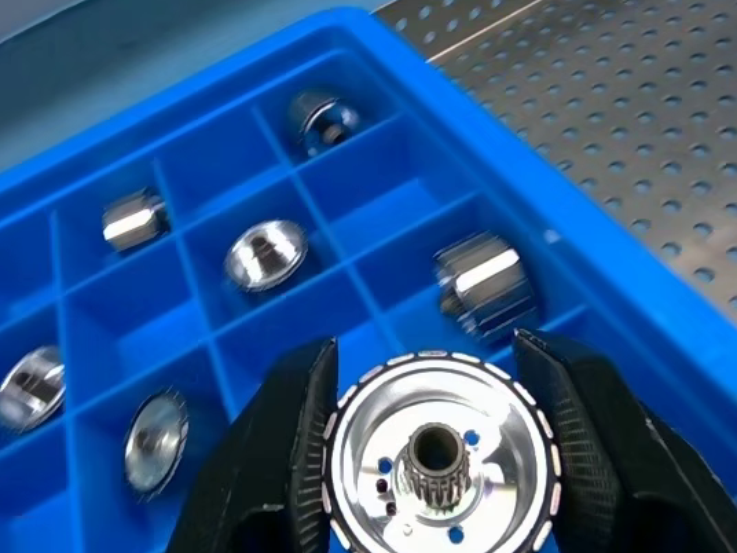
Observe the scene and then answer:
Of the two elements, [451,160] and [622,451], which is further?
[451,160]

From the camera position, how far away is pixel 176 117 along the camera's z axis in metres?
0.223

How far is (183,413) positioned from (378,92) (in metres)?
0.145

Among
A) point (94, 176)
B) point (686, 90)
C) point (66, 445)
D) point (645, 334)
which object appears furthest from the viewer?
point (686, 90)

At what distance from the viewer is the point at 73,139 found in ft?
0.715

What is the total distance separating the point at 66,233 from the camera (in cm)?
21.9

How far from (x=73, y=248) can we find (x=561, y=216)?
0.187 metres

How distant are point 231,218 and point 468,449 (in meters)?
0.150

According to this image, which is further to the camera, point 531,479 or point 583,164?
point 583,164

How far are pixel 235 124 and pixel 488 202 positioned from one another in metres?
0.117

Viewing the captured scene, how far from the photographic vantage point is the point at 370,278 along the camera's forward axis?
0.189 m

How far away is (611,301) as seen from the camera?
0.135 metres

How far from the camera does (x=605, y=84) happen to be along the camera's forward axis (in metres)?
0.299

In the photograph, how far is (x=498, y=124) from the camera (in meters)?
0.181

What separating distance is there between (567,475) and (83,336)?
179 millimetres

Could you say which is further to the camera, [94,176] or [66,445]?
[94,176]

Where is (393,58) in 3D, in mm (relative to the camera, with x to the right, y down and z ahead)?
(10, -84, 208)

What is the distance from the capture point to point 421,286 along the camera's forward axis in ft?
0.669

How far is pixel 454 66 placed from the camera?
0.332m

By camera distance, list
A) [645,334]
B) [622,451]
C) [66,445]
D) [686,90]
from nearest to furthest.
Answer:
[622,451] < [645,334] < [66,445] < [686,90]

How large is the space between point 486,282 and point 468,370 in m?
0.082

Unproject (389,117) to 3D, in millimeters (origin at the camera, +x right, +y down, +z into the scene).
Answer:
(9, -66, 224)

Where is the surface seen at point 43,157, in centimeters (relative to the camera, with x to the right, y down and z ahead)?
(-13.1, -4.8, 21.6)
